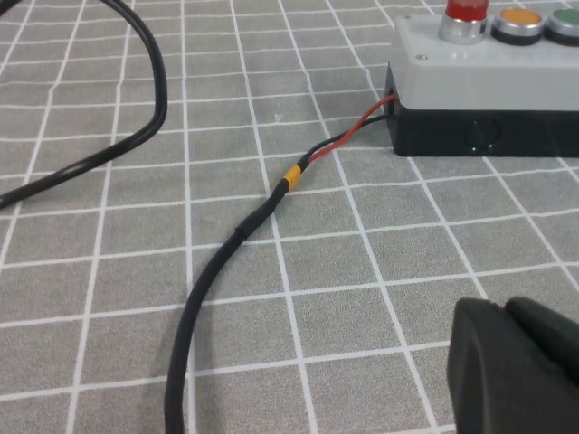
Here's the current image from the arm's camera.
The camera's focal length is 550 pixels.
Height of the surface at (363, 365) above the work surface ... 0 centimetres
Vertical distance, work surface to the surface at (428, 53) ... 7 centimetres
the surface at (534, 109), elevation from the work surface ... 4 centimetres
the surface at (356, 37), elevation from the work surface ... 0 centimetres
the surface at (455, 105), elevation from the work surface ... 4 centimetres
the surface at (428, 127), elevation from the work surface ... 2 centimetres
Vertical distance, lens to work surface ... 21 centimetres
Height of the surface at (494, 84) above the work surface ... 5 centimetres
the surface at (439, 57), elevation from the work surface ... 7 centimetres
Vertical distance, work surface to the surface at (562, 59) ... 6 centimetres
